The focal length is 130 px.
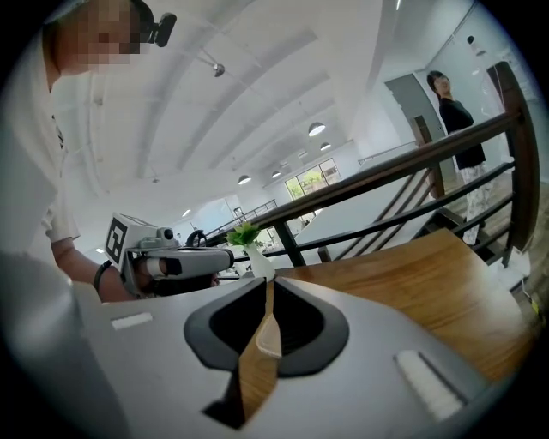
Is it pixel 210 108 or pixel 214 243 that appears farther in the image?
pixel 210 108

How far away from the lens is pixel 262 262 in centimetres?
60.6

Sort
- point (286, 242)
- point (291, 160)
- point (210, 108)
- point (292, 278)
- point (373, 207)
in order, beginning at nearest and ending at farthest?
point (292, 278), point (286, 242), point (373, 207), point (210, 108), point (291, 160)

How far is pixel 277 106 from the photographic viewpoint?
3380 mm

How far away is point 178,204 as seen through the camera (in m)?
4.495

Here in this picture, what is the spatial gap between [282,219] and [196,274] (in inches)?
21.53

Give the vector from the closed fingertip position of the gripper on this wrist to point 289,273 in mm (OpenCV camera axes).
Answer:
(92, 226, 486)

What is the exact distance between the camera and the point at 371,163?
1521 millimetres

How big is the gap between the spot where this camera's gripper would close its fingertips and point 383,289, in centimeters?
39.2

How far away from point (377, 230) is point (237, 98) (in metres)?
3.947

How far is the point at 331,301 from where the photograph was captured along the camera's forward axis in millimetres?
64

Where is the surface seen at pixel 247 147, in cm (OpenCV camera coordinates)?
(-99.0, -277.3, 485.1)

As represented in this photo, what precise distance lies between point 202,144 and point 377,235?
16.604ft

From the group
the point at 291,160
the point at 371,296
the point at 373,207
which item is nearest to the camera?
the point at 371,296

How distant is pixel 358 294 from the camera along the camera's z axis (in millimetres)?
305

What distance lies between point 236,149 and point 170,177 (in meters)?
2.820

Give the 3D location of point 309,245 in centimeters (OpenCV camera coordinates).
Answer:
(19.3, 15.7, 64.9)

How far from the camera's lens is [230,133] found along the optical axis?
3784 millimetres

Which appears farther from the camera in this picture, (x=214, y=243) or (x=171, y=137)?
(x=171, y=137)

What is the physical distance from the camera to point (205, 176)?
5.085 meters

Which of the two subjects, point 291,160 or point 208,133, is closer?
point 208,133

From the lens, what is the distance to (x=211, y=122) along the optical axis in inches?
119.85

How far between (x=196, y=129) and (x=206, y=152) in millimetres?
1122

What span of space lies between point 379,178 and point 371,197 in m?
1.569

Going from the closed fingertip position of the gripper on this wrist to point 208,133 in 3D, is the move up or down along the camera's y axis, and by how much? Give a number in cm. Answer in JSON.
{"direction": "up", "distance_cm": 256.4}

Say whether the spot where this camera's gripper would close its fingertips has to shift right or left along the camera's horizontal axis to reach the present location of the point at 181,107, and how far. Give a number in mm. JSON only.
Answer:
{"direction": "left", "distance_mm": 2052}

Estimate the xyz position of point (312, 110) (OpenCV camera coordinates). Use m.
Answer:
(1.510, -3.911, 3.918)
